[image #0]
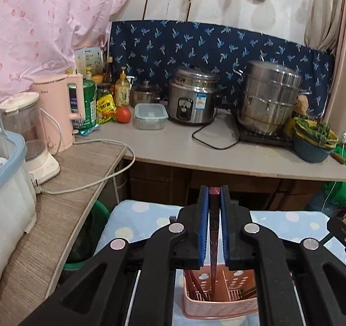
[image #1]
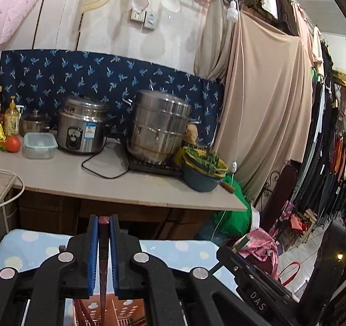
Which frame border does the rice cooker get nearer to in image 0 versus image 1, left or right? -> right
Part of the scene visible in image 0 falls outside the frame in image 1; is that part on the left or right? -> left
